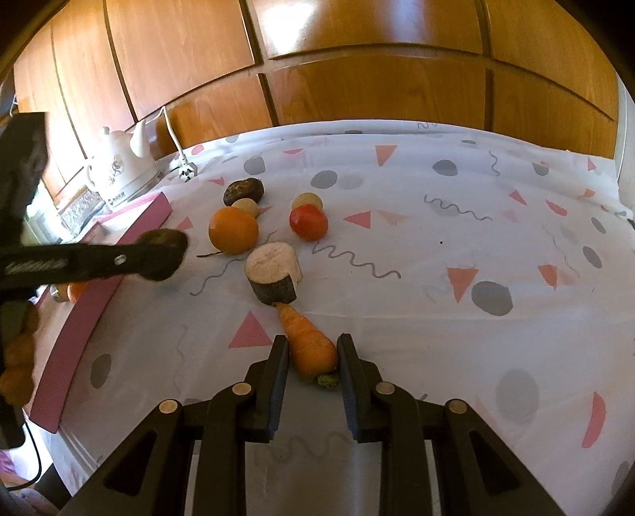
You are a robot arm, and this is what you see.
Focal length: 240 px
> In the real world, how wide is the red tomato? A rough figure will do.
approximately 3cm
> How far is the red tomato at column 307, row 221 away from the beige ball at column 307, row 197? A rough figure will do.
approximately 4cm
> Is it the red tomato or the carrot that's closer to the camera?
the carrot
